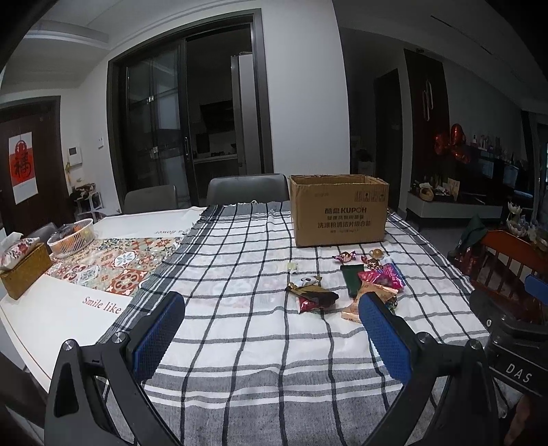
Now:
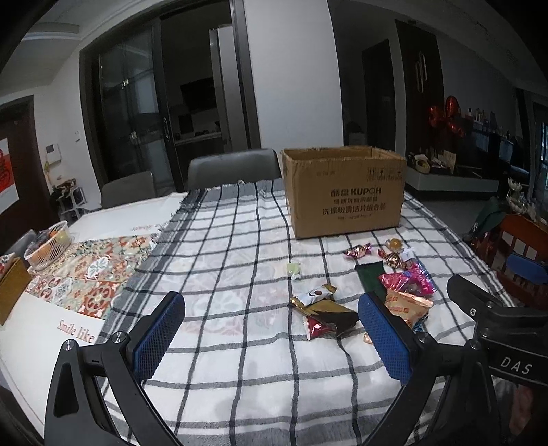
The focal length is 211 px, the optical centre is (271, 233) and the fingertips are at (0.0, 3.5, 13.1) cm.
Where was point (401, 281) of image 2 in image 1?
[375, 276]
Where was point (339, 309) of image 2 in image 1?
[322, 290]
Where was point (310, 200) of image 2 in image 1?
[308, 215]
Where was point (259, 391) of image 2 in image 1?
[258, 345]
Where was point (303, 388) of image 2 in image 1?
[291, 345]
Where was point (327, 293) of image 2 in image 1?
[314, 280]
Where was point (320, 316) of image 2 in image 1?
[307, 294]
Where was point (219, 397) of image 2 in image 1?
[226, 349]
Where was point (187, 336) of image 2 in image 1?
[206, 308]
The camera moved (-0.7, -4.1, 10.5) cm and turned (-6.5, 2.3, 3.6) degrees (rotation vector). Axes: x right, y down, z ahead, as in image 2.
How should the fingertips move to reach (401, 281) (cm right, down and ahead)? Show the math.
Same point in image 1: (375, 276)
Lens distortion: too large to triangulate
Estimated depth ~ 25.1 cm
Right of the camera ~ 18.4 cm
Down from the camera ~ 6.7 cm
From the fingertips = (right, down, depth) - fingertips = (18.4, 6.7, 25.1) - (0.0, 3.5, 13.1) = (18.4, 3.2, 12.0) cm
If I closed now, would that point be between the fingertips? no
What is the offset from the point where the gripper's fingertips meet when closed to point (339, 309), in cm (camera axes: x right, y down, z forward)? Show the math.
Same point in image 1: (322, 290)
Lens distortion: too large to triangulate
Estimated depth ~ 23.1 cm
Right of the camera ~ 8.1 cm
Down from the camera ~ 9.1 cm
From the fingertips = (right, down, depth) - fingertips = (8.1, 9.1, 23.1) - (0.0, 3.5, 13.1) = (8.1, 5.6, 10.0) cm
If I closed now, would that point be between the fingertips? no
